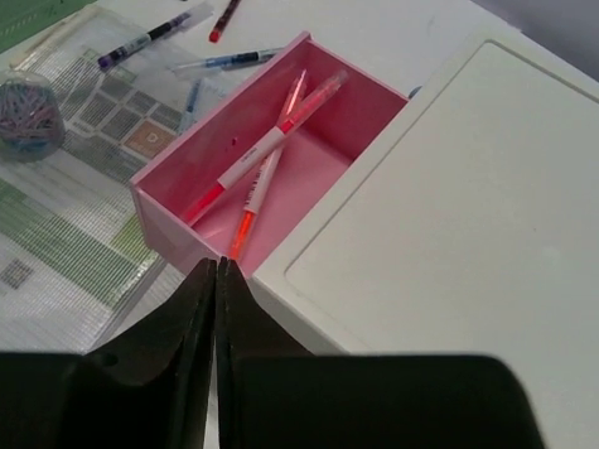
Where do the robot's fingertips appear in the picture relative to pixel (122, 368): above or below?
The robot's fingertips appear above pixel (122, 368) in the picture.
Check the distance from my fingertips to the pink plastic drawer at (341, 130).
approx 21cm
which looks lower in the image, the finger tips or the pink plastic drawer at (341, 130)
The finger tips are lower in the image.
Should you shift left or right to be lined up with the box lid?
Right!
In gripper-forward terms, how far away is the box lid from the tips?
Still 6cm.
